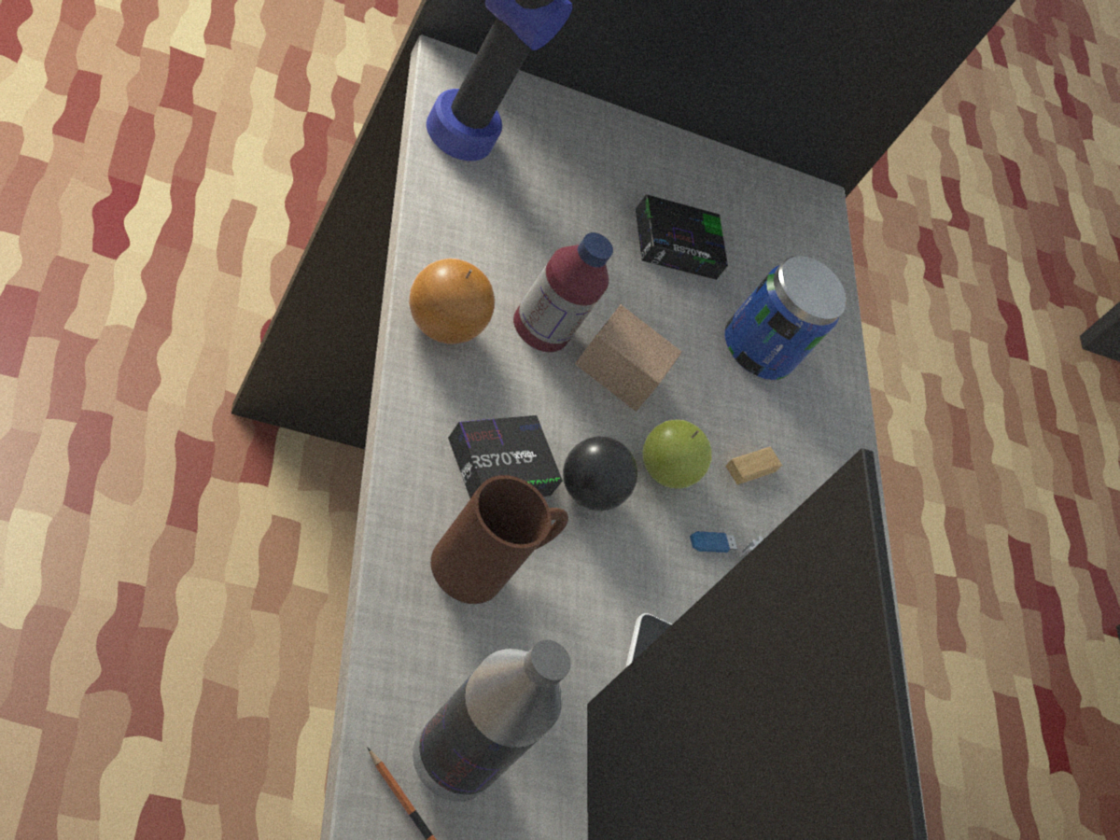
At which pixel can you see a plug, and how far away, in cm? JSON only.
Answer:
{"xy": [712, 541], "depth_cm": 140.4}

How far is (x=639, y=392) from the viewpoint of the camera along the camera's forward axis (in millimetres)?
1445

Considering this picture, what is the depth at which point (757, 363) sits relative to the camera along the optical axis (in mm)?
1541

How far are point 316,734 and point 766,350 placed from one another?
2.756 ft

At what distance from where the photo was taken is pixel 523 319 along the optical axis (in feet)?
4.73

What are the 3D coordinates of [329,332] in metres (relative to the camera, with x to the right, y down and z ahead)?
(-0.308, -0.117, 2.039)

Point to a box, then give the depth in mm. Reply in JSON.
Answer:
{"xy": [504, 453], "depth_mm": 1331}

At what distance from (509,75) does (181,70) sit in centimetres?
121.2

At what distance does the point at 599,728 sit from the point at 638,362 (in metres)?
0.42

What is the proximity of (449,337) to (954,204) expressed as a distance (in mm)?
2140

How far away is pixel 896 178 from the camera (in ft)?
10.55

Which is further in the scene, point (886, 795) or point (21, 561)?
point (21, 561)

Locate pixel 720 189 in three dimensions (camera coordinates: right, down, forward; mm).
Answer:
(179, -258, 1705)

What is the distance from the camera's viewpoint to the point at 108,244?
2.26 meters

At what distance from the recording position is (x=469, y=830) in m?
1.15

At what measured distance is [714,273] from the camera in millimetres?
1607

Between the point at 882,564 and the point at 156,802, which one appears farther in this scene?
the point at 156,802

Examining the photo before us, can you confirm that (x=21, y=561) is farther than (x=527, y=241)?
Yes

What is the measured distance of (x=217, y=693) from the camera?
195.1cm
